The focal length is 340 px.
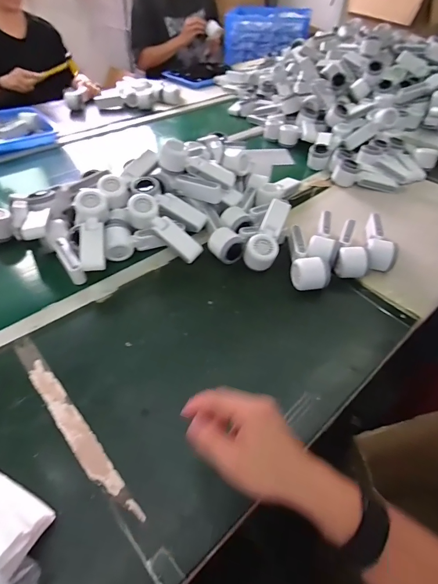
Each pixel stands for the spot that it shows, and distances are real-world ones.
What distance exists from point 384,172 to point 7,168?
1.135 m

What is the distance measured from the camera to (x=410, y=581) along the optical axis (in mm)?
295

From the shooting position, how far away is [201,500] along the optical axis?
1.264 ft

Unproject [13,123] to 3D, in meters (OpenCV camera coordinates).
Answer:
(-0.640, -0.526, 1.052)

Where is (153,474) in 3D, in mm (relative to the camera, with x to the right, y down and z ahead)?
(-78, 218, 403)

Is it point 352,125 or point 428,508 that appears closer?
point 352,125

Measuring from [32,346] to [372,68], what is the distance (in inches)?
50.06

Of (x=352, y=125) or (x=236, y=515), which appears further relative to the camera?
(x=352, y=125)

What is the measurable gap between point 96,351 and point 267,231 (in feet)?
1.235

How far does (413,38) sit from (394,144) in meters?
0.545

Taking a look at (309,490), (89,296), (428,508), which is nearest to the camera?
(309,490)

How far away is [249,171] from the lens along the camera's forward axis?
829 mm

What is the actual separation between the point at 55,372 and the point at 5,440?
0.103 meters

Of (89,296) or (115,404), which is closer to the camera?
(115,404)

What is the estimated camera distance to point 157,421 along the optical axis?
1.467ft

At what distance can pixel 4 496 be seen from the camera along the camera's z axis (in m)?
0.355

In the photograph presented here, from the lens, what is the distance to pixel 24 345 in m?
0.523

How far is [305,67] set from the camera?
126.4 centimetres

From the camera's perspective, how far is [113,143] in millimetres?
1583

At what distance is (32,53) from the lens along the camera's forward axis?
1480 mm

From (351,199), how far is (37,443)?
80.8cm

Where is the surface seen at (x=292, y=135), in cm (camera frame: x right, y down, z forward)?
(23.0, -49.0, 105.6)

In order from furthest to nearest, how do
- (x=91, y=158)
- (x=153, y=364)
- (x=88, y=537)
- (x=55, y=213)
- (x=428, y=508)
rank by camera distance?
(x=91, y=158) → (x=428, y=508) → (x=55, y=213) → (x=153, y=364) → (x=88, y=537)
